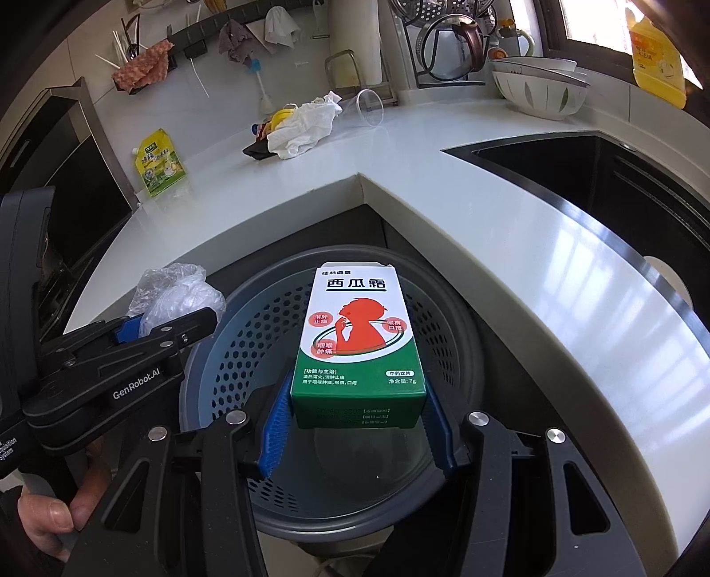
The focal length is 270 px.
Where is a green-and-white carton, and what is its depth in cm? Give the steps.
Location: (360, 342)
Edges: (300, 345), (416, 345)
Size in the image = 416 - 300 = 116 px
Physical size ≈ 4.9 cm
Depth = focal length * physical size / size in the image = 270 * 4.9 / 116 = 11.4 cm
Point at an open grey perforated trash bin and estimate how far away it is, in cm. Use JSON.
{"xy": [249, 337], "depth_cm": 30.6}
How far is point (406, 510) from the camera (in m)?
0.12
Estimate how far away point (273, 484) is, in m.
0.22
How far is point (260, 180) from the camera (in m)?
0.32
